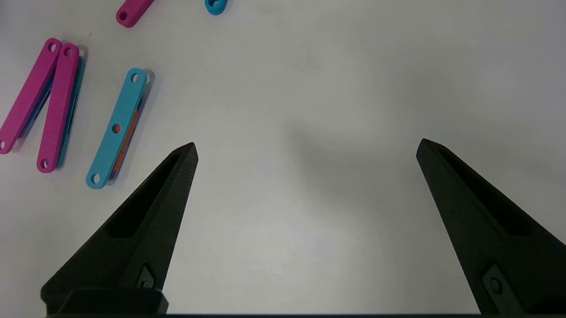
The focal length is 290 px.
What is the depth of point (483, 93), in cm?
22.0
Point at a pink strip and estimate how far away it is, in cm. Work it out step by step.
Location: (67, 62)
Edge pixels: (45, 172), (71, 43)
Size in pixels = √((71 − 45)² + (172 − 43)²) = 132 px
Actual size ≈ 12.8 cm
Depth = focal length × actual size ÷ size in pixels = 290 × 12.8 ÷ 132 = 28.1 cm
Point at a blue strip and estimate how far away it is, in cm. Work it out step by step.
Location: (132, 88)
Edge pixels: (93, 188), (140, 69)
Size in pixels = √((140 − 93)² + (188 − 69)²) = 128 px
Actual size ≈ 11.7 cm
Depth = focal length × actual size ÷ size in pixels = 290 × 11.7 ÷ 128 = 26.5 cm
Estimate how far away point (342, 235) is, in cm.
23.1
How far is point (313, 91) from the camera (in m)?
0.244
